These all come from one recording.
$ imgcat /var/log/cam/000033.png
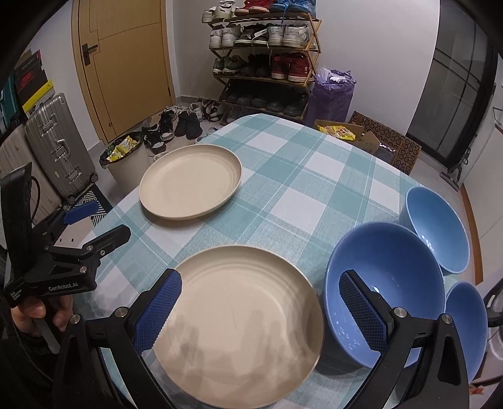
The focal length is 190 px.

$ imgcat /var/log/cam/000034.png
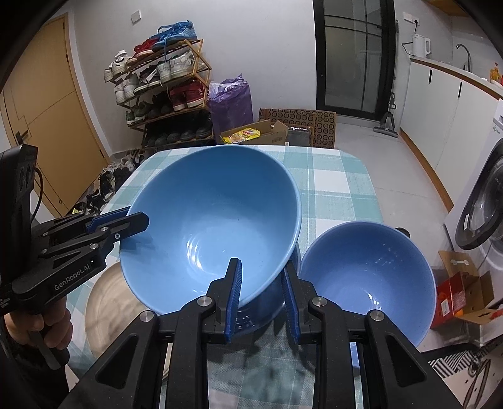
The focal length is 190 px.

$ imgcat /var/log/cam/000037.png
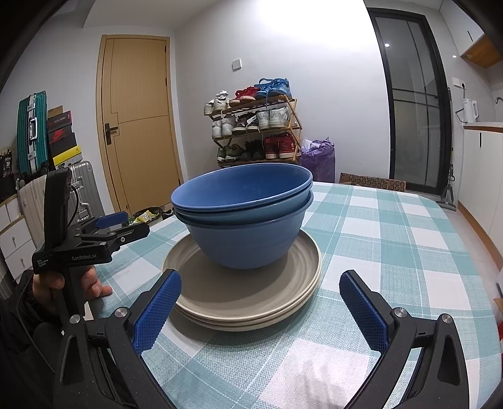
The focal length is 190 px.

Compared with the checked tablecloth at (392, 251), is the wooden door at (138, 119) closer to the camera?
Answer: No
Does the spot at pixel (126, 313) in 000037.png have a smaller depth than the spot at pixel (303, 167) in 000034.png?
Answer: Yes
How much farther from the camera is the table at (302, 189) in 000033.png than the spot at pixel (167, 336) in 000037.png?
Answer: 0.188 m
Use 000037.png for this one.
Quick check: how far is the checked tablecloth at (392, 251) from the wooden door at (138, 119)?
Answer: 2.258 m
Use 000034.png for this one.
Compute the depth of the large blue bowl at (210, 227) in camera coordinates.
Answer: 0.224 m
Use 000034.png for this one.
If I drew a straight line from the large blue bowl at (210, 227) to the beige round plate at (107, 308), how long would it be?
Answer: 0.253 m
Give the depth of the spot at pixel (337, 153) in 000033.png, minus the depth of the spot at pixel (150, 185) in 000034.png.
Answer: 0.251 m
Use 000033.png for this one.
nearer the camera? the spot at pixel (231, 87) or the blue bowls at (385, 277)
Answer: The blue bowls at (385, 277)
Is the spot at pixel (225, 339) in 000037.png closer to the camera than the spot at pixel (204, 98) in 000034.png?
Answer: Yes
